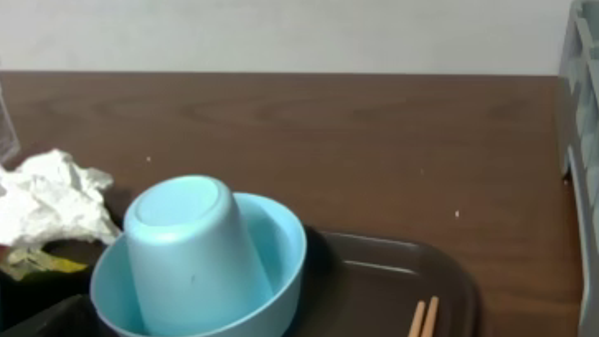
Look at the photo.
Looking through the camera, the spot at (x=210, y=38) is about 66.6 centimeters away.
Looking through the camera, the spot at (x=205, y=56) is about 68.3 centimeters away.
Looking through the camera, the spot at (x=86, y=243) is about 40.3 centimeters away.
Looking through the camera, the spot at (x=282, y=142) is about 51.3 centimeters away.
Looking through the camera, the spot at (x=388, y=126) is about 51.6 centimeters away.
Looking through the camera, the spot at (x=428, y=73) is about 60.8 centimeters away.
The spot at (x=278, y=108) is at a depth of 57.8 centimeters.
